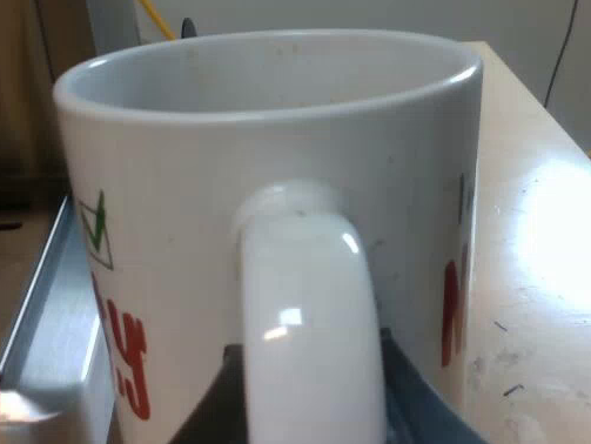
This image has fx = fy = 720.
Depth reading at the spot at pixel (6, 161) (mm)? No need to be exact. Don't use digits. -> Three hundred two millimetres.
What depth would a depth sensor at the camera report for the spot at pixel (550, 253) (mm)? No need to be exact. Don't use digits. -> Three hundred fifty-eight millimetres.
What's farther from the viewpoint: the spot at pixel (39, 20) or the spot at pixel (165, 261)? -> The spot at pixel (39, 20).
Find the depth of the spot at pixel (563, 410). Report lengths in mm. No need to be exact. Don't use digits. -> Two hundred seventy-two millimetres.
